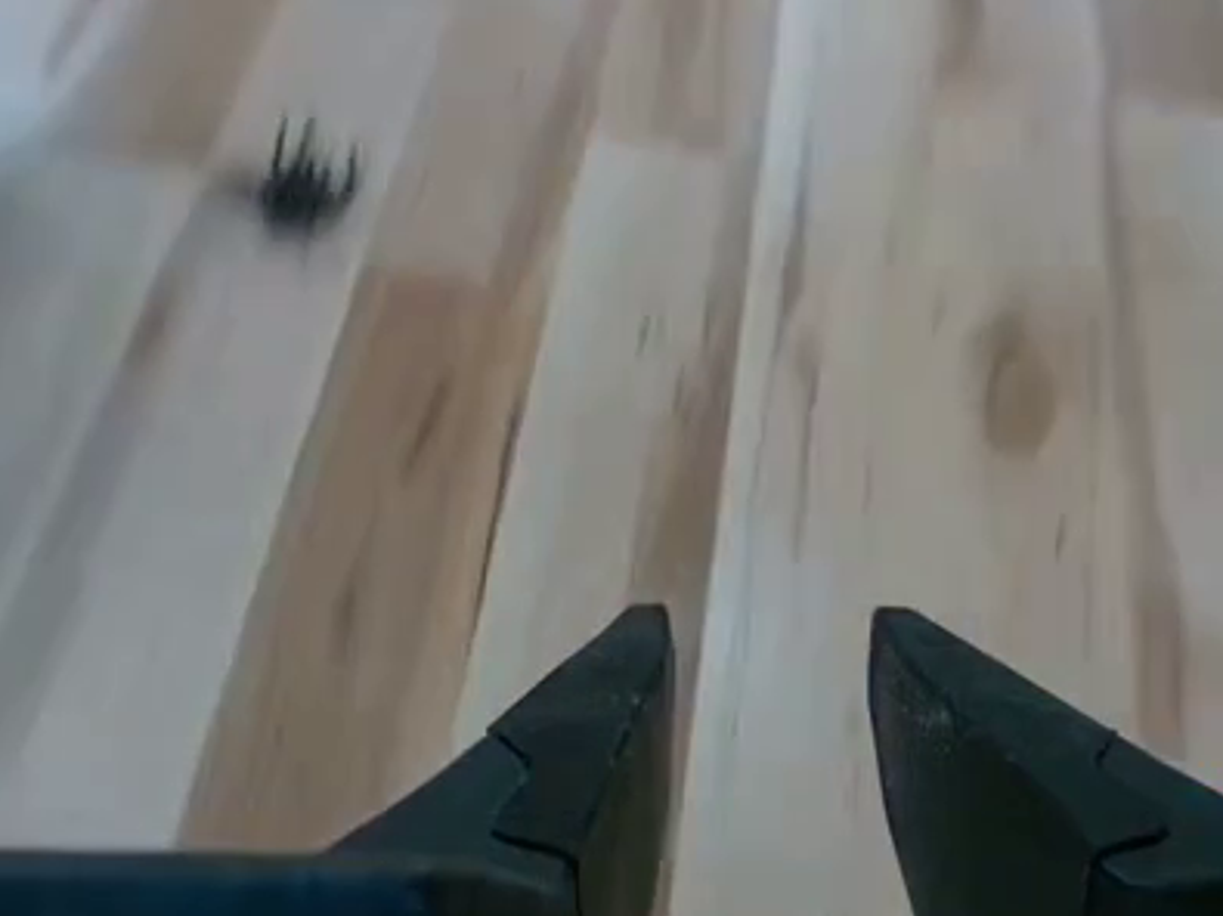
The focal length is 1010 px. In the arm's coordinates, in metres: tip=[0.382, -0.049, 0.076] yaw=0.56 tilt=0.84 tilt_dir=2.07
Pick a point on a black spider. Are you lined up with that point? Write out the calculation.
Black spider: pixel (301, 199)
Where the gripper would land if lowered straight down: (713, 808)
Offset right in the picture ≈ -0.097 m
Offset up in the picture ≈ 0.135 m
Picture right, in the arm's axes = (cos(yaw), sin(yaw)) = (cos(0.56), sin(0.56)) = (0.847, 0.531)
Picture up, in the arm's axes = (-sin(yaw), cos(yaw)) = (-0.531, 0.847)
Move = offset right * picture right + offset up * picture up = -0.097 * (0.847, 0.531) + 0.135 * (-0.531, 0.847) = (-0.154, 0.063) m
Target = tip + move = (0.382, -0.049) + (-0.154, 0.063) = (0.228, 0.014) m
Distance to move = sqrt((-0.154)^2 + 0.063^2) = 0.166 m
Lined up (within 0.02 m)? 0.166 >= 0.02, so no
